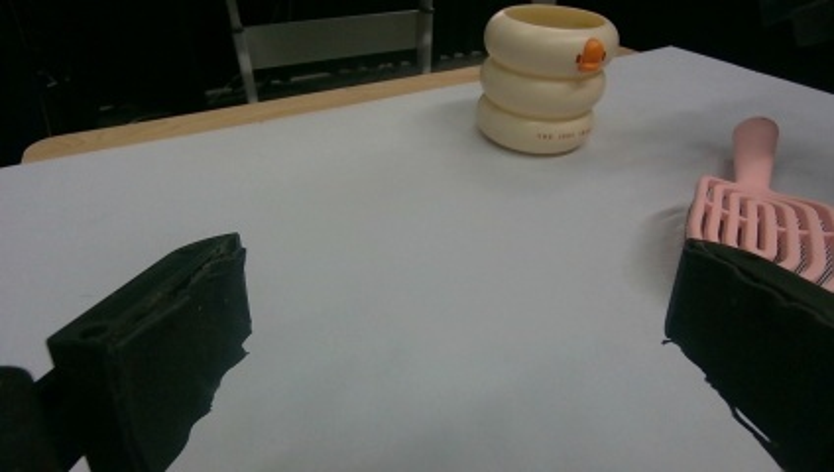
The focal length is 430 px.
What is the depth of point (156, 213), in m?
0.29
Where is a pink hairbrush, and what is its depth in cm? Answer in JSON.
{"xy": [748, 219], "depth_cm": 24.3}
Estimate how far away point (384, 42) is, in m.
1.76
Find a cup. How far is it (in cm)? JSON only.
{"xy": [551, 44], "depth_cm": 30.3}
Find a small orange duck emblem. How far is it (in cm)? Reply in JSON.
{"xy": [593, 58], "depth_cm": 30.4}
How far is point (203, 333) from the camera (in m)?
0.07
